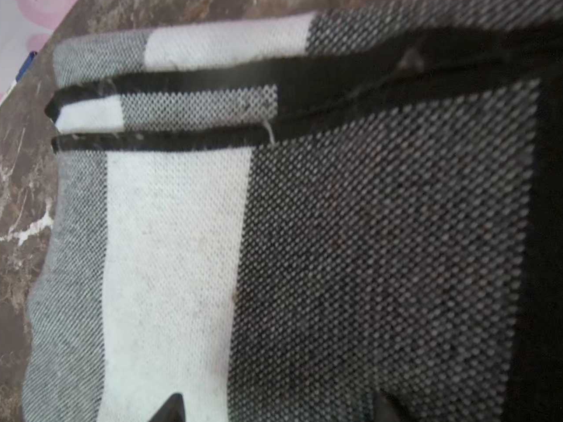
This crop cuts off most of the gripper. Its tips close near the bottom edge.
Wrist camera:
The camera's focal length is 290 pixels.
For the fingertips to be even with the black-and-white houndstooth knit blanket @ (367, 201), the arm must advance 2.5 centimeters.
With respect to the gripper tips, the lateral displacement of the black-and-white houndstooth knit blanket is 2.7 centimeters to the right.
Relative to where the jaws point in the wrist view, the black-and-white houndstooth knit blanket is 5.8 centimeters up.
